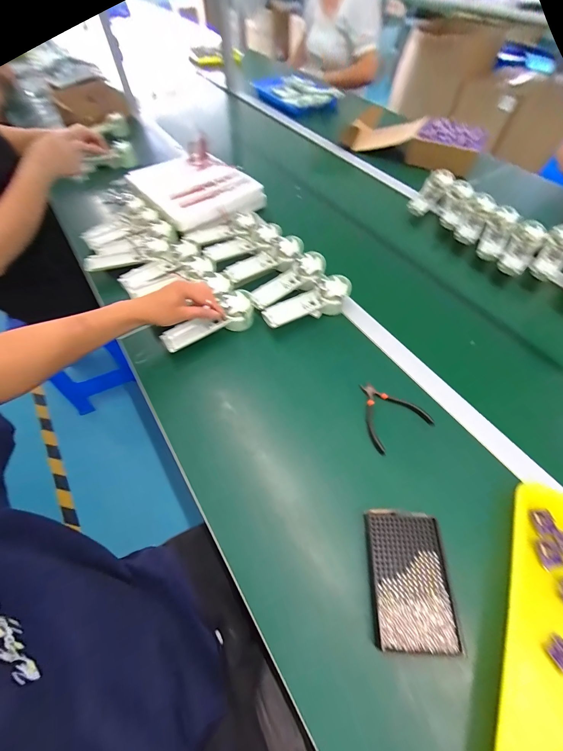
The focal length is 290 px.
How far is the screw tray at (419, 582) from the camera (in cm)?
34.8
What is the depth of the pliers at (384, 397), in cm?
46.9
